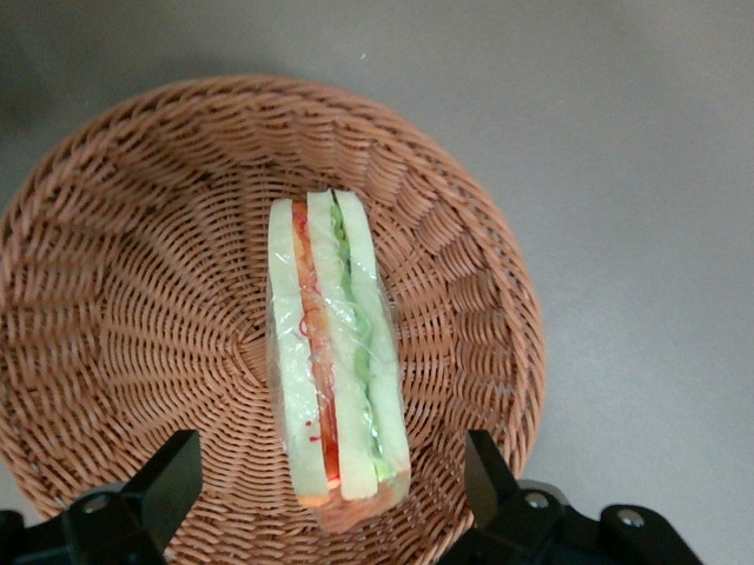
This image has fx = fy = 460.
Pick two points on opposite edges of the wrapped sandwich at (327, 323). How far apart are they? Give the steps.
Real size ≈ 15.2 cm
Opposite edges: (313, 192), (351, 526)
Apparent size = √((351 - 313)² + (526 - 192)²) = 336 px
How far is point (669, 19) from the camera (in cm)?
25.5
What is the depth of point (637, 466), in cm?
29.2
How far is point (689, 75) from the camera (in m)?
0.258
